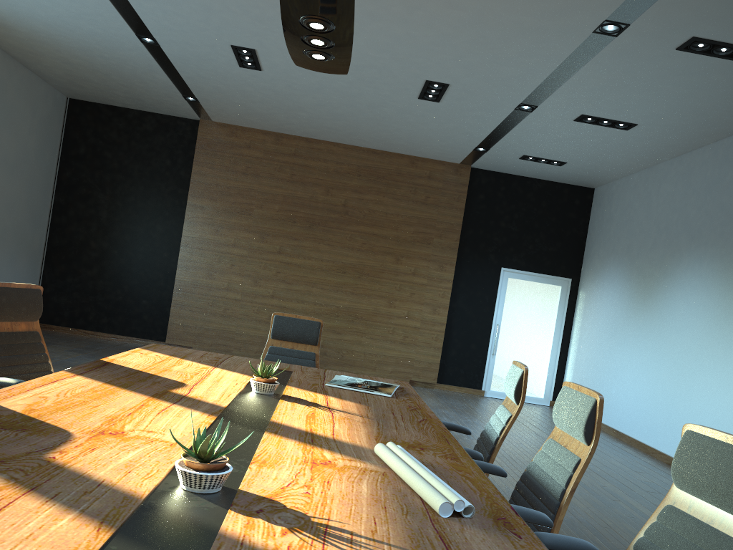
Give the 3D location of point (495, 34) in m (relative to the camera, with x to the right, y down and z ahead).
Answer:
(1.10, -2.29, 5.38)

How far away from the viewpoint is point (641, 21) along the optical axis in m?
4.78

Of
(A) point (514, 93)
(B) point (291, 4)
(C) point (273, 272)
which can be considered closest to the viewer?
(B) point (291, 4)

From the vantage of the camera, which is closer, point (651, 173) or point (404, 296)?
point (651, 173)

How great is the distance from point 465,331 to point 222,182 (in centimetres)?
462

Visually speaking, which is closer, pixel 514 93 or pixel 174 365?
pixel 174 365

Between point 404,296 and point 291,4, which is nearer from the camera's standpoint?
point 291,4

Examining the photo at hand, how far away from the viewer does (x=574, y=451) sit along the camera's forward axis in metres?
2.52

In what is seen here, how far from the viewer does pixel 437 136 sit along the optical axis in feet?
29.2

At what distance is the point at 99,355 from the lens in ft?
27.8

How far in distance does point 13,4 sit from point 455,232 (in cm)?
666

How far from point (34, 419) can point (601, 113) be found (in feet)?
21.5

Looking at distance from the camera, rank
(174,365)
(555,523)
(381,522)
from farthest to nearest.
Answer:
(174,365) → (555,523) → (381,522)

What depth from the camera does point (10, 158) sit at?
868cm

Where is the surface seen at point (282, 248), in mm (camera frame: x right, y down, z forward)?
(-1355, -905, 10215)

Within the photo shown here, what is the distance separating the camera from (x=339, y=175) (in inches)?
403

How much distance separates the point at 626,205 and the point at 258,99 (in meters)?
5.48

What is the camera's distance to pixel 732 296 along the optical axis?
6515 millimetres

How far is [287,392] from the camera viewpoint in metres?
3.24

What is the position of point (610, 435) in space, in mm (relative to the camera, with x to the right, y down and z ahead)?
(3286, 1771, 8549)

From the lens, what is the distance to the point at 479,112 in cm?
753

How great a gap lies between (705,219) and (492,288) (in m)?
3.81

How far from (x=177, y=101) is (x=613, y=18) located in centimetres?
645
